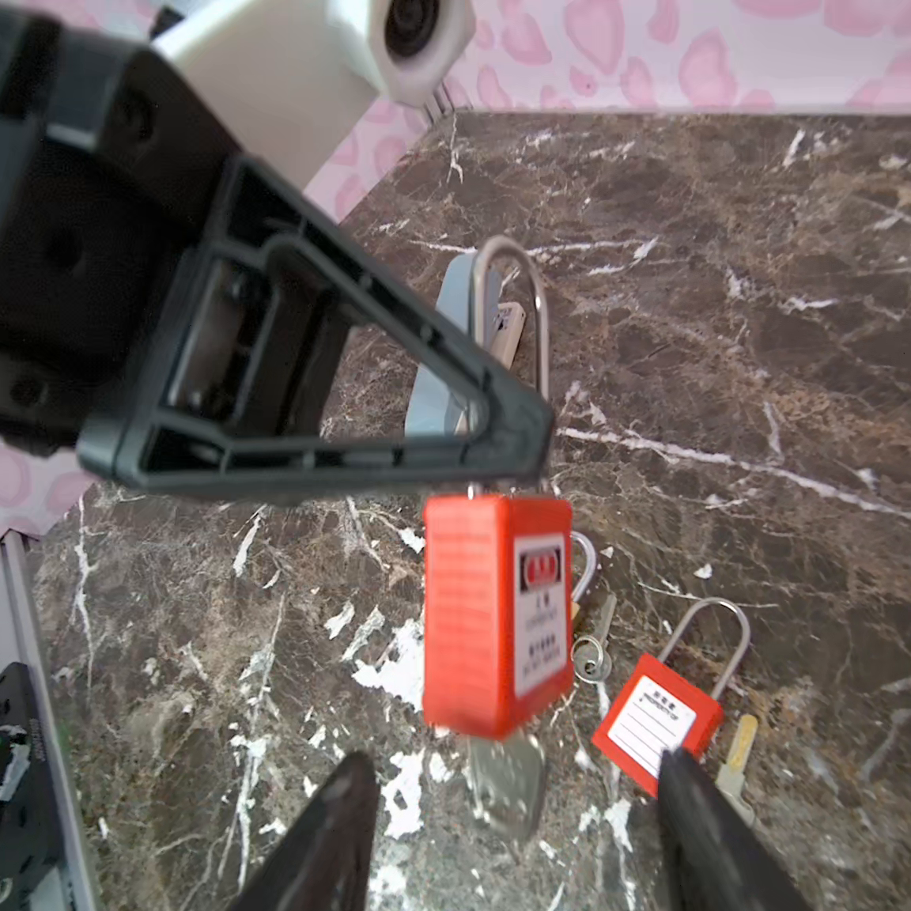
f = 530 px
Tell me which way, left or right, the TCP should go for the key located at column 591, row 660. Right
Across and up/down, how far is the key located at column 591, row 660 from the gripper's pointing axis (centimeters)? Right: 4.3 cm and down: 11.3 cm
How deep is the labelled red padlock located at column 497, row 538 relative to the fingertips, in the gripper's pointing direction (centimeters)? 2.7 cm
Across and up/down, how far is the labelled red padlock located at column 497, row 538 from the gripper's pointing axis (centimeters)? Left: 0.2 cm and up: 3.0 cm
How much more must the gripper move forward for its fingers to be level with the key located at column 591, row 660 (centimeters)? 14.1 cm
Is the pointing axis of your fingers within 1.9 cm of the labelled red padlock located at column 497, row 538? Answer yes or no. No
